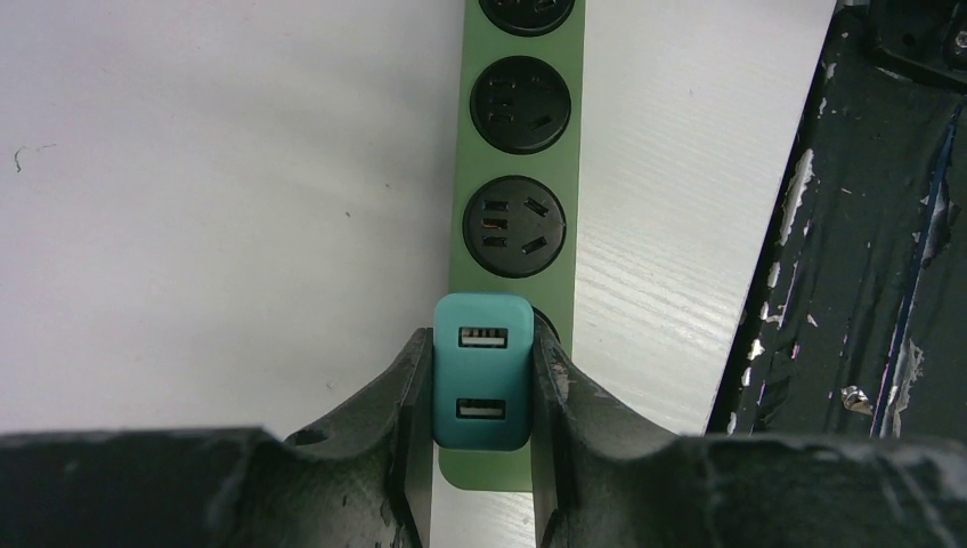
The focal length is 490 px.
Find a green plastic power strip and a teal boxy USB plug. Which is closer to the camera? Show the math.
Green plastic power strip: pixel (523, 168), depth ≈ 17.6 cm
Teal boxy USB plug: pixel (484, 394), depth ≈ 12.3 cm
Depths: 12.3 < 17.6
Answer: teal boxy USB plug
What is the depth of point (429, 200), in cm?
20.9
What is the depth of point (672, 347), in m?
0.21
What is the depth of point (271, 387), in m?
0.20
